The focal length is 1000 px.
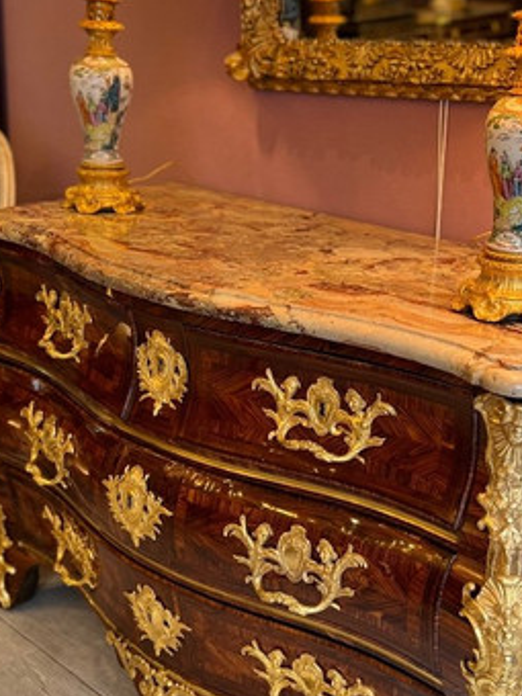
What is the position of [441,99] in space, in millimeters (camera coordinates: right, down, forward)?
(352, -485, 1929)

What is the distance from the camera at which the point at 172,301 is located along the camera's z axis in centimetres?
157

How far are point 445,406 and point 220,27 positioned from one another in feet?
4.64

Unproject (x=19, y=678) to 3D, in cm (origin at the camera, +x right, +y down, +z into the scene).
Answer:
(-51, 71, 219)

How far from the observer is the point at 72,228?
6.49ft

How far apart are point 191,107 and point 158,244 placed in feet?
2.66

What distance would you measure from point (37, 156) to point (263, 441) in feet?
6.03

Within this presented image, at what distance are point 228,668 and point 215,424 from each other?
1.45ft

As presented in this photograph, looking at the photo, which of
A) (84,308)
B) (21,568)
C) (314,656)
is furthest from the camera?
(21,568)

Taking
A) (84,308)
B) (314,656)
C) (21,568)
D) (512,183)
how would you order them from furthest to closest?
(21,568) → (84,308) → (314,656) → (512,183)

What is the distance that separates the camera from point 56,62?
297cm

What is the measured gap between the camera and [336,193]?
2.21 m

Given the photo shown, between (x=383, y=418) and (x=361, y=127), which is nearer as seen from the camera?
(x=383, y=418)

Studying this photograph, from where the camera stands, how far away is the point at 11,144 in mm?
3260

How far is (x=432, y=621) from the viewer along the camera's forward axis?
140 cm

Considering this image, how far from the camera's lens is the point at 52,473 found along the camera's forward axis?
2.10 metres

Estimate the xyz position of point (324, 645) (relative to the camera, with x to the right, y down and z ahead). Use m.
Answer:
(0.10, 0.47, 1.59)

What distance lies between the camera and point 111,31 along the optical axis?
2.08 m

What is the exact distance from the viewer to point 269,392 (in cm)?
156

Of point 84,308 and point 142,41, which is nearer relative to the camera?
point 84,308

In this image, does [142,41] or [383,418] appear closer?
[383,418]

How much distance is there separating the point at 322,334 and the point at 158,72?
57.4 inches

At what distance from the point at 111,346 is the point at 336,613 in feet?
2.11
